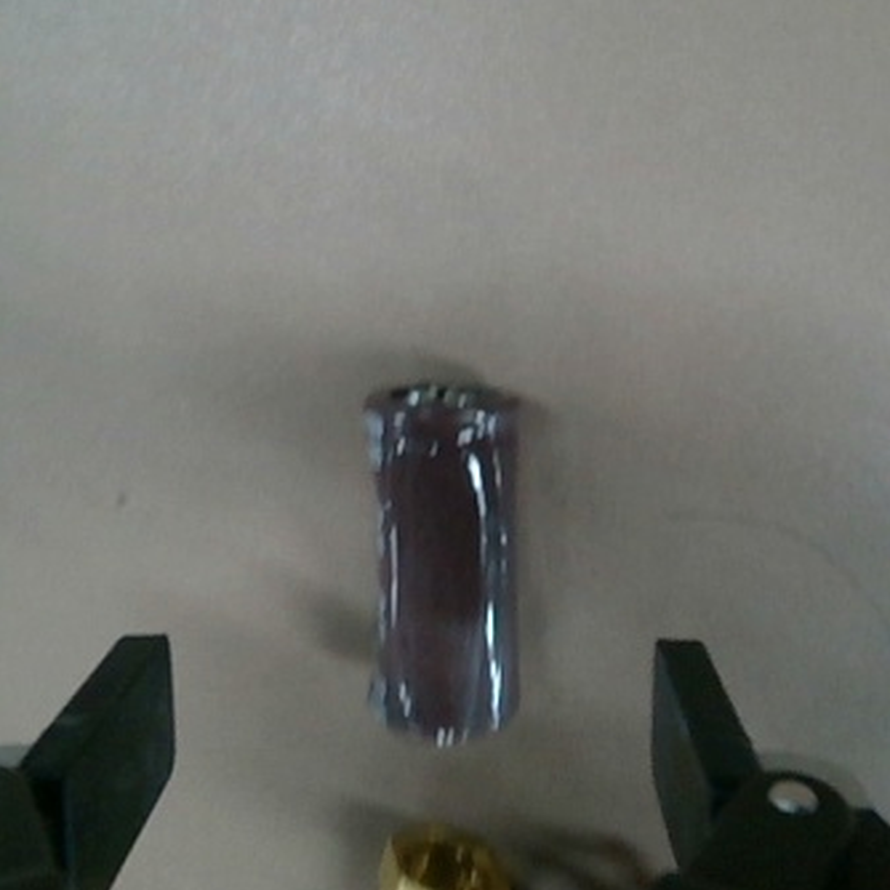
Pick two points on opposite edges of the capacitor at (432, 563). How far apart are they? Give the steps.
Real size ≈ 2.6 cm
Edge pixels: (380, 563), (516, 564)
Size in the image = √((516 - 380)² + (564 - 563)²) = 136 px
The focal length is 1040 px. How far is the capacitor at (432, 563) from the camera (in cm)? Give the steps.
Depth = focal length × real size / size in the image = 1040 × 2.6 / 136 = 19.9 cm
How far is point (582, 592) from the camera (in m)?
0.212
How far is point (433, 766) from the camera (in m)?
0.215
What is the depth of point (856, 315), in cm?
20.6
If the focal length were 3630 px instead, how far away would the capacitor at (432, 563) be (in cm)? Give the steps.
Depth = focal length × real size / size in the image = 3630 × 2.6 / 136 = 69.4 cm
